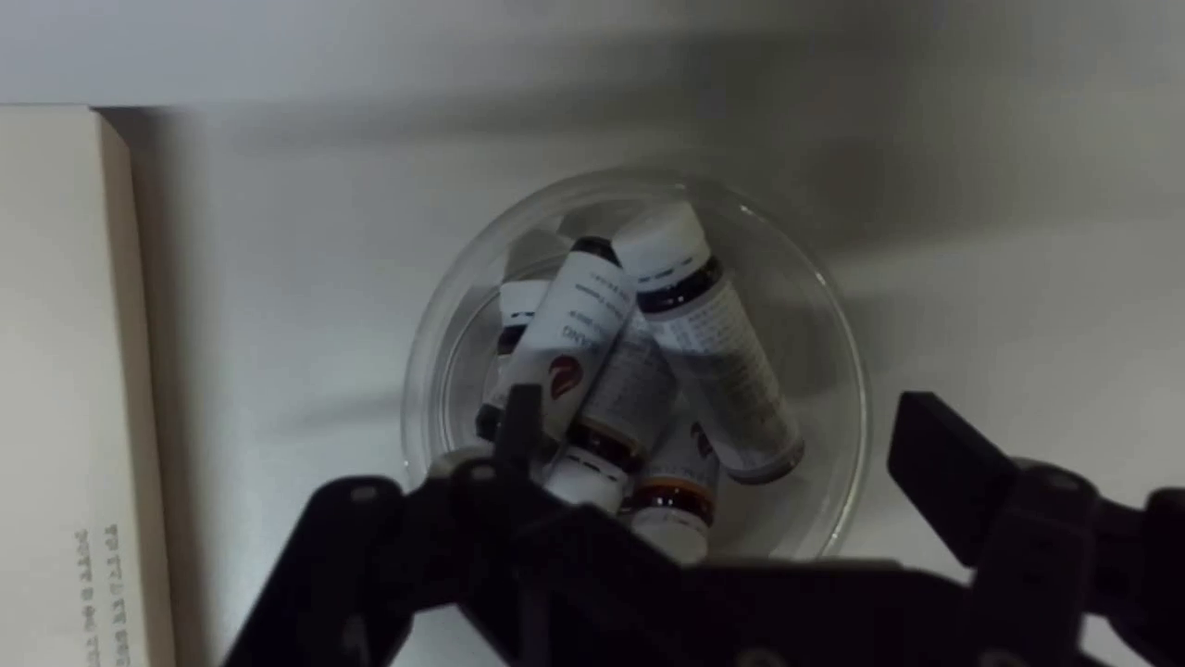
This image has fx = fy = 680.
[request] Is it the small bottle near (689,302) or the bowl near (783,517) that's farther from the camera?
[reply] bowl
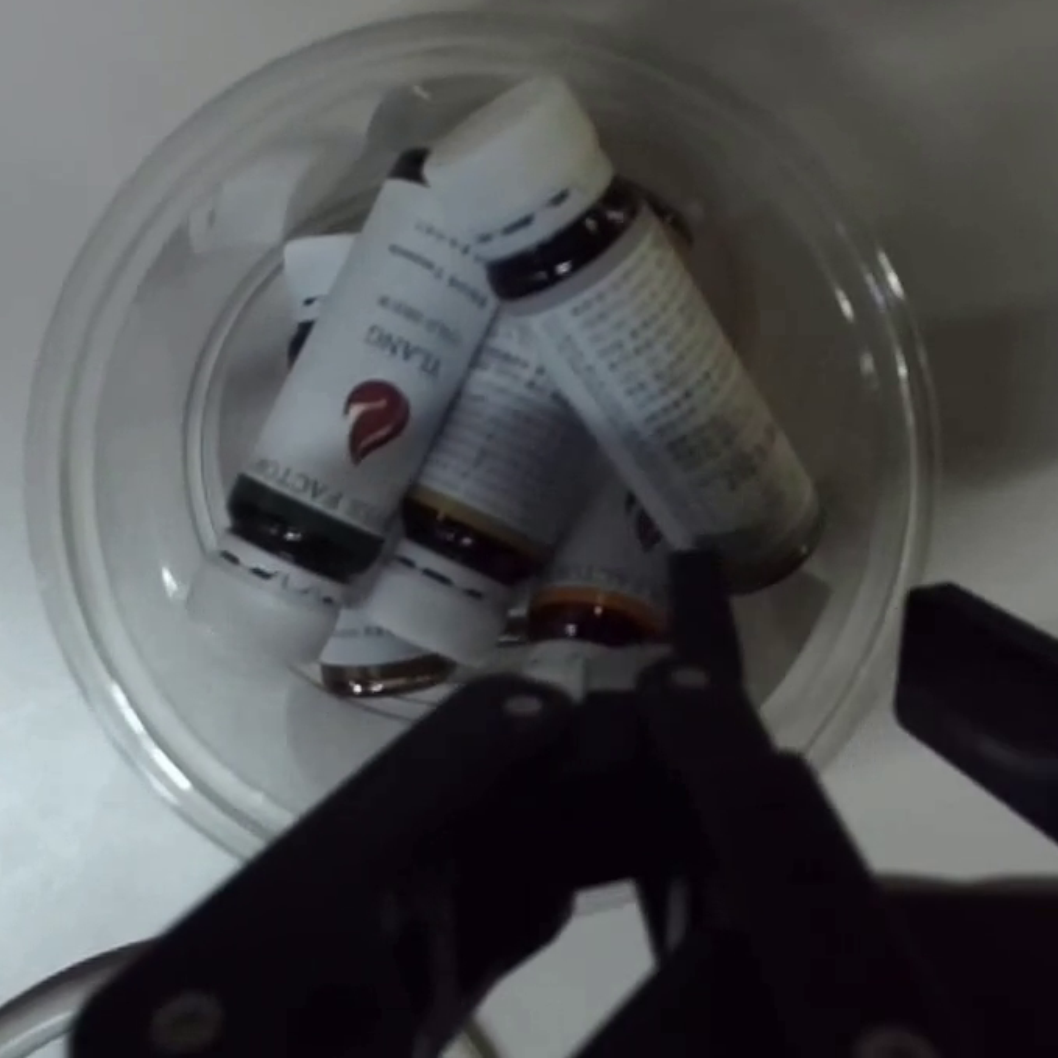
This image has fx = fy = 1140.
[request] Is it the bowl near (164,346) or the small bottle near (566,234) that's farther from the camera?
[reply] bowl
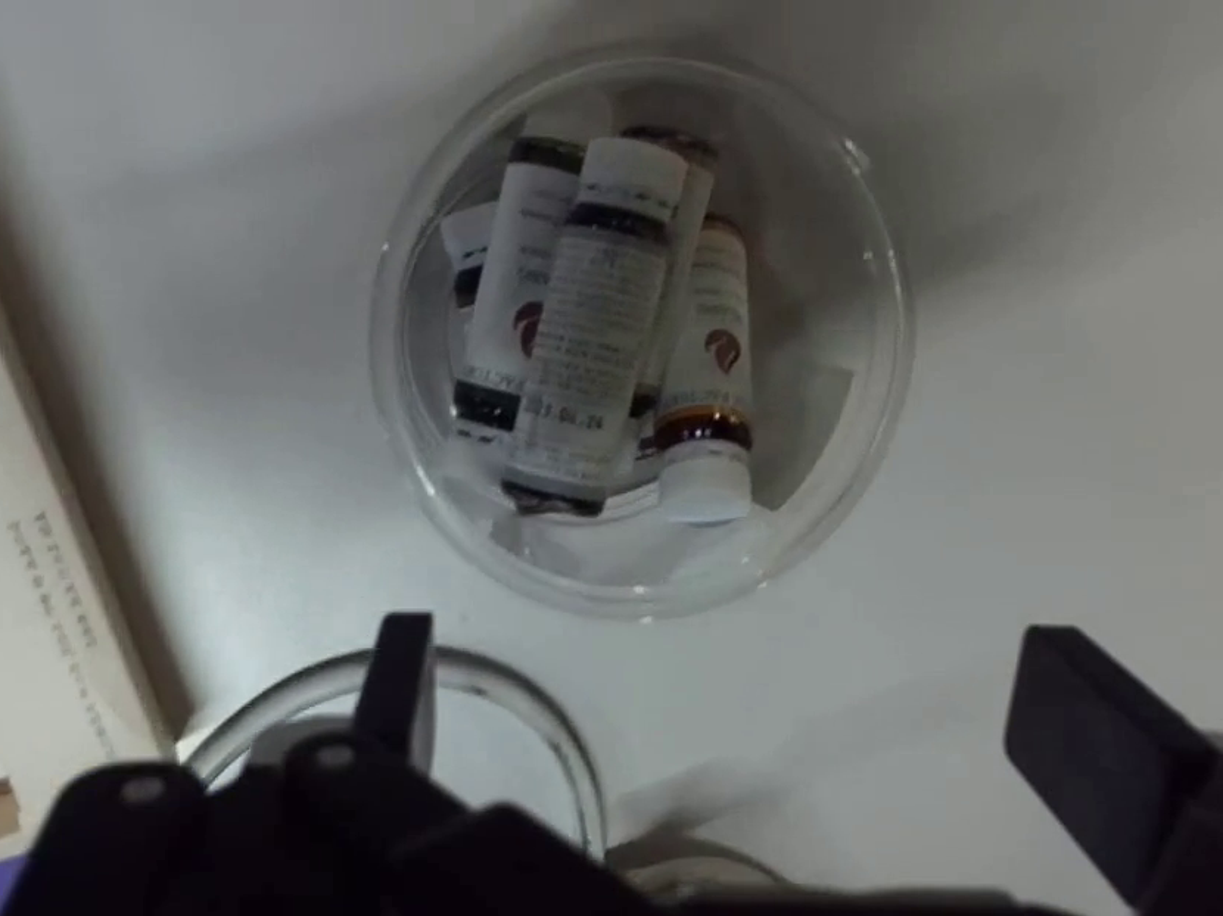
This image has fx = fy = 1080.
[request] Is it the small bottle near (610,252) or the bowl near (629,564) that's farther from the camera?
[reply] bowl
